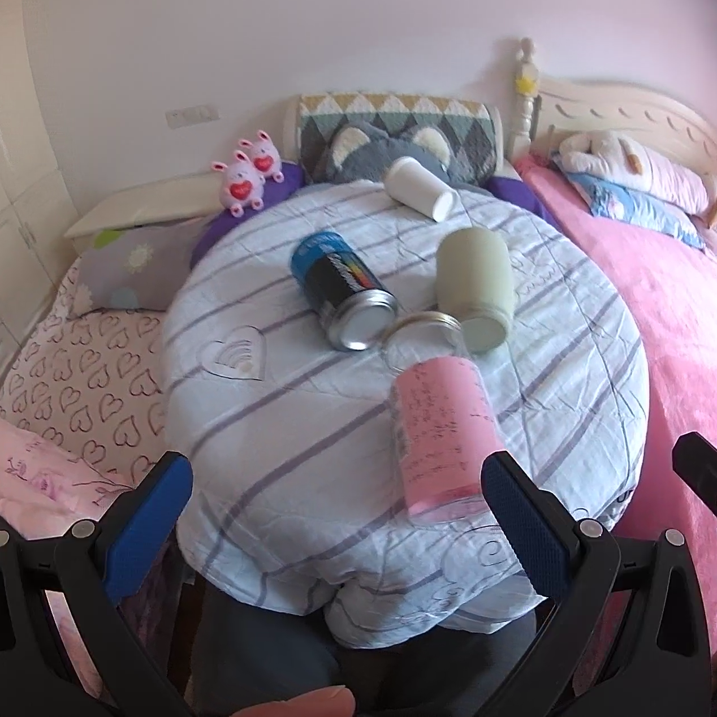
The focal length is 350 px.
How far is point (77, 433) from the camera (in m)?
0.738
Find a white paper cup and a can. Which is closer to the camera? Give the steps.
White paper cup: pixel (409, 182), depth ≈ 44.0 cm
Can: pixel (349, 299), depth ≈ 26.3 cm
Compare the depths: 26.3 < 44.0
Answer: can
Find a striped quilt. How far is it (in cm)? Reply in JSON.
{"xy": [293, 519], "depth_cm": 22.0}
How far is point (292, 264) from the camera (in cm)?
33.4
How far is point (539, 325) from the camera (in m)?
0.309
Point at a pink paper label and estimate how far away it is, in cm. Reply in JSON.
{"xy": [447, 432], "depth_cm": 18.1}
